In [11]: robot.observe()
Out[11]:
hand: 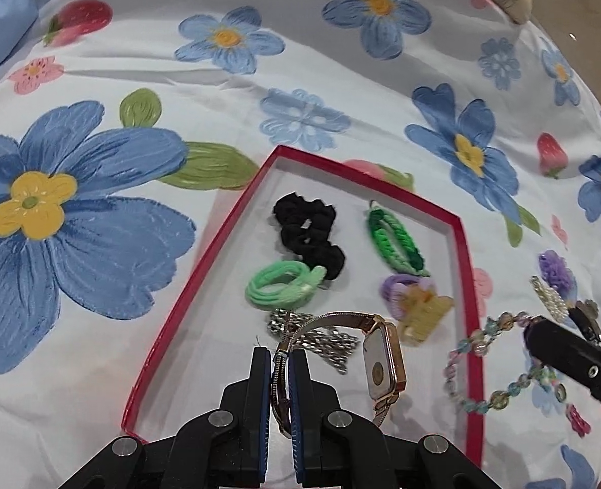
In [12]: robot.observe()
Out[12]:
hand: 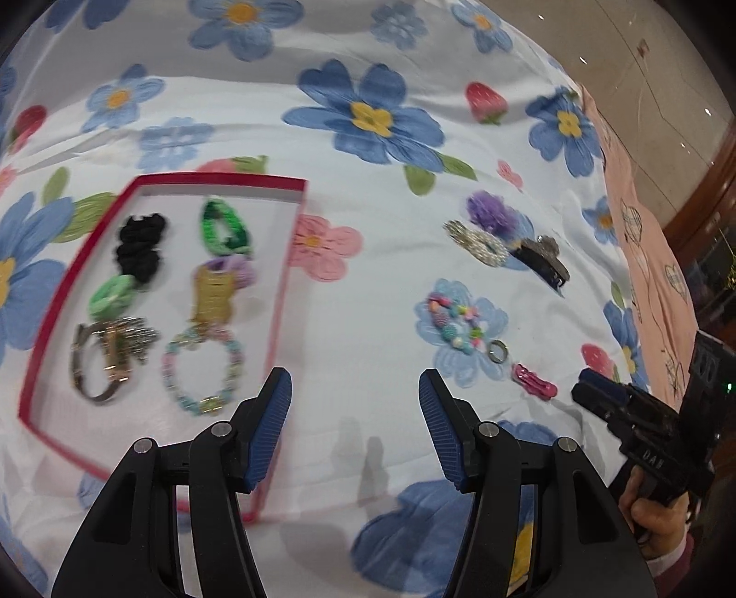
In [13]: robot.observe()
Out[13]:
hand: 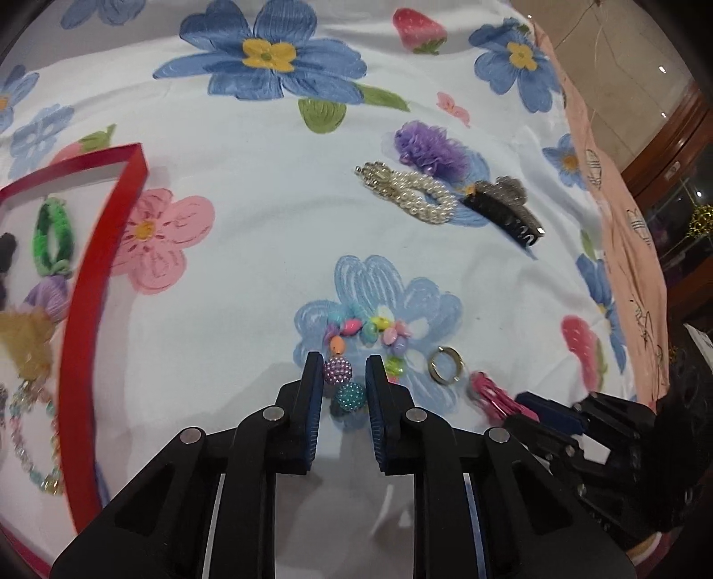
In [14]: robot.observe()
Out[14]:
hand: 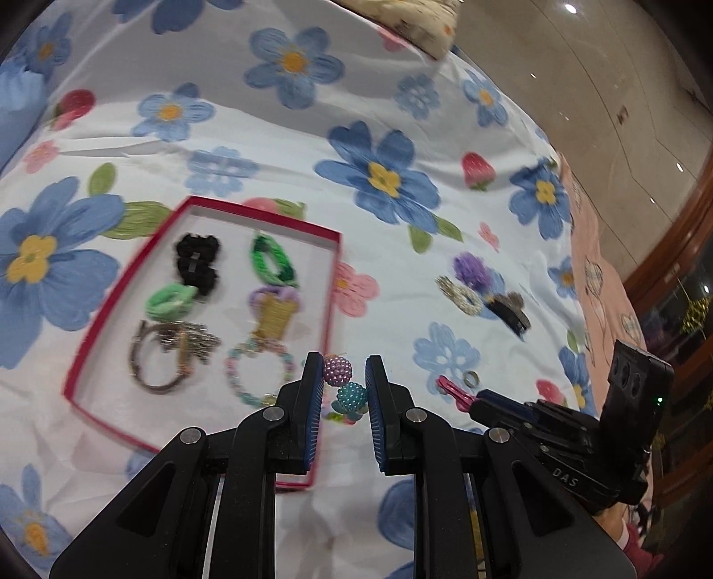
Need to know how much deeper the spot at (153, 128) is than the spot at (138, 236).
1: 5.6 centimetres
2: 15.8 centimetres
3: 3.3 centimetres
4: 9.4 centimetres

1: 5.6 centimetres

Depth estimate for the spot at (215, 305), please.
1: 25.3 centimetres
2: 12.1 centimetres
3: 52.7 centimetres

1: 25.3 centimetres

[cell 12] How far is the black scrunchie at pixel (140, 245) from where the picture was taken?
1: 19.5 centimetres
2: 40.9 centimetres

1: 19.5 centimetres

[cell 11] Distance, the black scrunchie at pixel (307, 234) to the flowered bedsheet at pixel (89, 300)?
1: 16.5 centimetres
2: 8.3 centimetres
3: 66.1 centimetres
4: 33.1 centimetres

1: 16.5 centimetres

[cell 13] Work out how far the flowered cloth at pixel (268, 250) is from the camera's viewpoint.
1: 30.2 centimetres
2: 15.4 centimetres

2: 15.4 centimetres

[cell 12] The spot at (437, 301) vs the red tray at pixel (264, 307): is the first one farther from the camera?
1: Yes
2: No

1: Yes

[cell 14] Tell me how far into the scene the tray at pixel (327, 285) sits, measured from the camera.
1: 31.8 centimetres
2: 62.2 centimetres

1: 31.8 centimetres

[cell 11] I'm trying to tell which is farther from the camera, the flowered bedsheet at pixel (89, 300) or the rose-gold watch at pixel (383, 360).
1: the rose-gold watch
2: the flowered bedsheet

2: the flowered bedsheet

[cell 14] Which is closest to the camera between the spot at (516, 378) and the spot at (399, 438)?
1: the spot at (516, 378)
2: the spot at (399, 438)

2: the spot at (399, 438)

